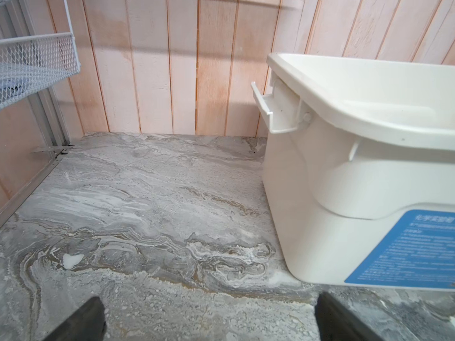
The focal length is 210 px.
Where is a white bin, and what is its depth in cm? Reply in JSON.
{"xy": [393, 172], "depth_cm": 12.6}
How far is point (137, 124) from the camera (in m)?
0.464
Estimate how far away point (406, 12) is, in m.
0.385
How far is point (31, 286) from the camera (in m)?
0.208
